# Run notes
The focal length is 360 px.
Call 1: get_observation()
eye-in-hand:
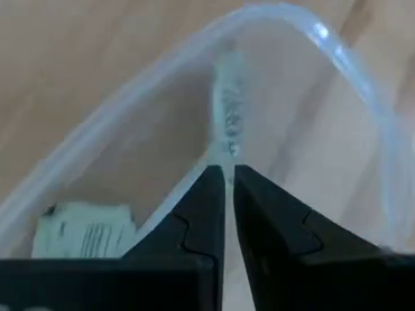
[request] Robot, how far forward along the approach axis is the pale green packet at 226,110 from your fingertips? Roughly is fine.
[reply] 29 mm.
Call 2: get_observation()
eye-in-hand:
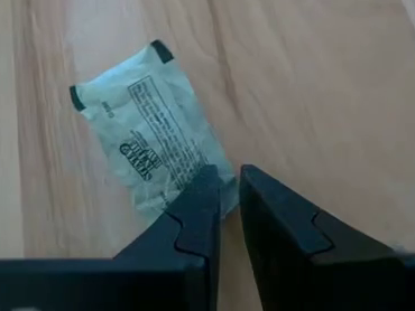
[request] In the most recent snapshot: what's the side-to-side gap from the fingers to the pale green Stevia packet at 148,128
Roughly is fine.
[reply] 22 mm left.
